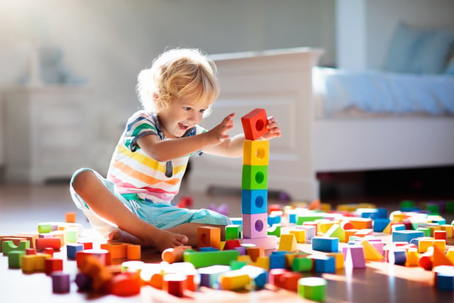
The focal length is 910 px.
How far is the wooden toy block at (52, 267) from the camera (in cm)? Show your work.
Opposite edges: (44, 266), (63, 266)
Real size: about 3.2 cm
Size in pixels = 63 - 44 = 19 px
Depth = focal length * real size / size in pixels = 910 * 3.2 / 19 = 153.3 cm
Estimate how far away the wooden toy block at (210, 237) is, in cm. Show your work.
Opposite edges: (197, 237), (221, 237)
Real size: about 4.5 cm
Size in pixels = 221 - 197 = 24 px
Depth = focal length * real size / size in pixels = 910 * 4.5 / 24 = 170.6 cm
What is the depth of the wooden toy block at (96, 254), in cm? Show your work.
Opposite edges: (75, 258), (110, 256)
Real size: about 6.2 cm
Size in pixels = sqrt((110 - 75)^2 + (258 - 256)^2) = 35 px
Depth = focal length * real size / size in pixels = 910 * 6.2 / 35 = 161.2 cm
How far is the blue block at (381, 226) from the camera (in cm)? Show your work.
Opposite edges: (373, 221), (390, 221)
Real size: about 3.9 cm
Size in pixels = 390 - 373 = 17 px
Depth = focal length * real size / size in pixels = 910 * 3.9 / 17 = 208.8 cm
